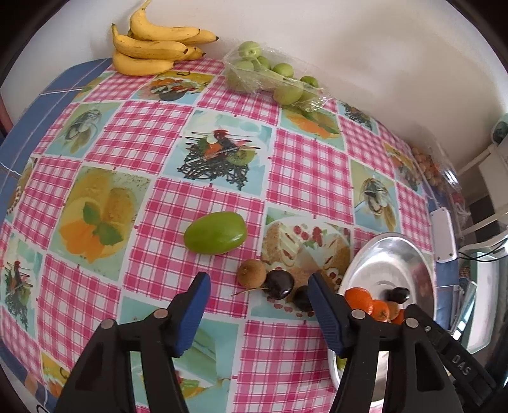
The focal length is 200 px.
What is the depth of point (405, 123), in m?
0.35
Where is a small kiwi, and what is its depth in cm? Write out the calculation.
Location: (251, 274)
Endpoints: (236, 276), (266, 271)
Span in the image = √((266 - 236)² + (276 - 271)²) = 30 px
Physical span ≈ 2.7 cm
Depth = focal length × physical span / span in the image = 200 × 2.7 / 30 = 18.0 cm
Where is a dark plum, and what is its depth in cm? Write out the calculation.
Location: (279, 283)
Endpoints: (272, 297), (284, 270)
Span in the image = √((284 - 272)² + (297 - 270)²) = 30 px
Physical span ≈ 2.7 cm
Depth = focal length × physical span / span in the image = 200 × 2.7 / 30 = 18.0 cm
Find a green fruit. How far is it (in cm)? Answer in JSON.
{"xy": [217, 233], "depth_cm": 16.1}
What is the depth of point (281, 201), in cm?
22.0
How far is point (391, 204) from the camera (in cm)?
27.8
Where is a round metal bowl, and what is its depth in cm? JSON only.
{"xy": [389, 263], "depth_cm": 23.2}
